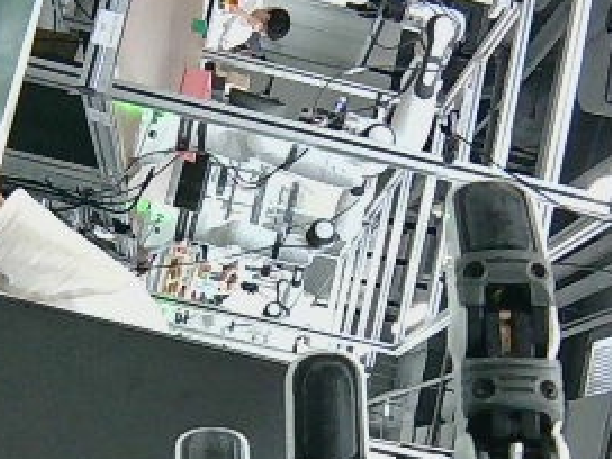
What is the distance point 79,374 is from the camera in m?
0.543

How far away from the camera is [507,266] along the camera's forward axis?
181mm

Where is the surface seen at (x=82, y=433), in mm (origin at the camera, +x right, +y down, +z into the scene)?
(-119, 108, 544)

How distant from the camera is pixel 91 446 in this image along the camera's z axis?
54.5 cm

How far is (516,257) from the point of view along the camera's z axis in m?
0.182

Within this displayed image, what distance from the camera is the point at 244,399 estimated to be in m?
0.546

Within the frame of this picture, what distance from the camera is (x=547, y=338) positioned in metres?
0.179

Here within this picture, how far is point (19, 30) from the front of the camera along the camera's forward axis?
22.7 cm

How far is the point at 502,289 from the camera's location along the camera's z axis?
7.12 inches

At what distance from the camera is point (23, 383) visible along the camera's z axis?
54.3 cm
